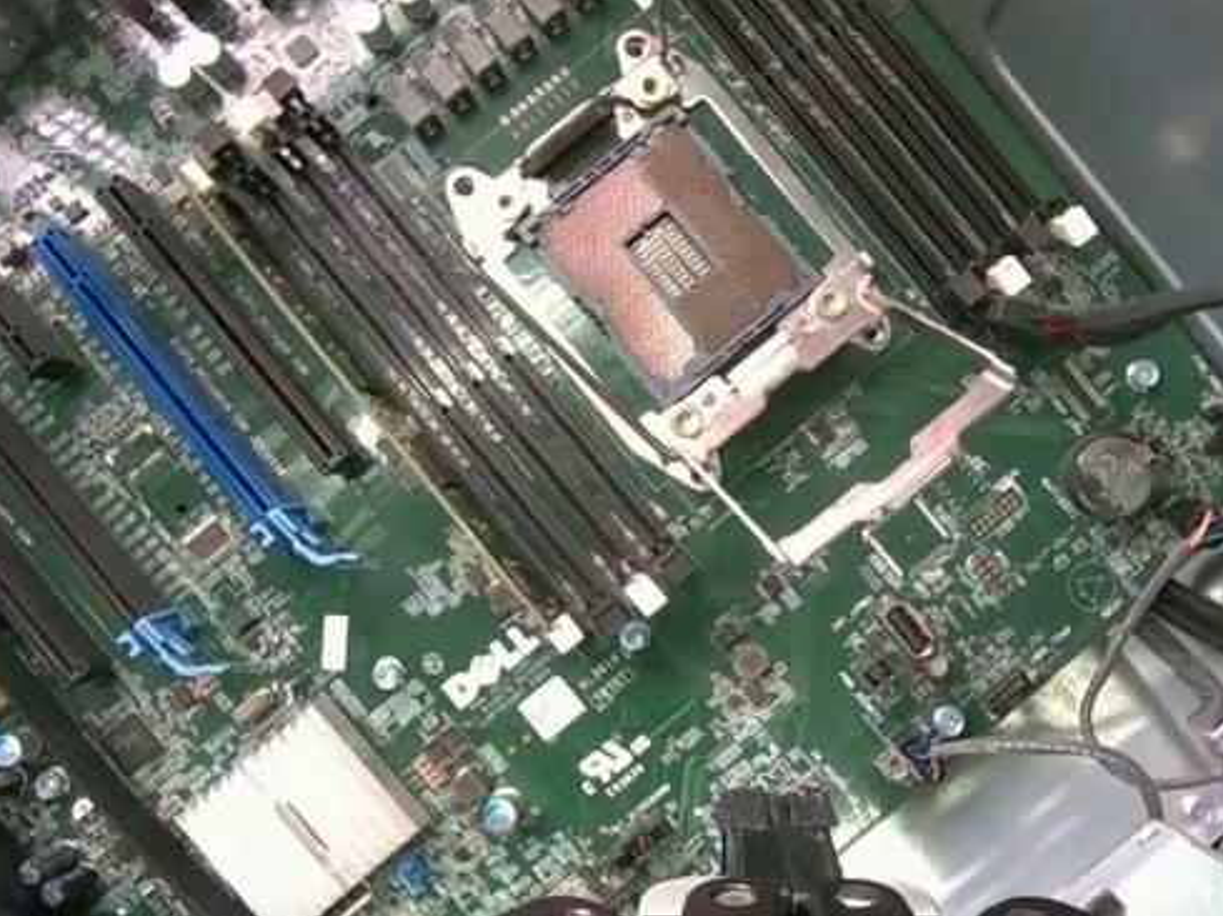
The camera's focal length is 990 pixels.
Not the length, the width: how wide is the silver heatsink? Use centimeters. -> 4.5
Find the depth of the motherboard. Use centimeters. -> 24.6
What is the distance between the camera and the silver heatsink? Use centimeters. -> 23.5
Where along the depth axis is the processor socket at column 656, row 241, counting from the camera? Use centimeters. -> 24.8
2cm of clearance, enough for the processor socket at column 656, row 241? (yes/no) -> No.
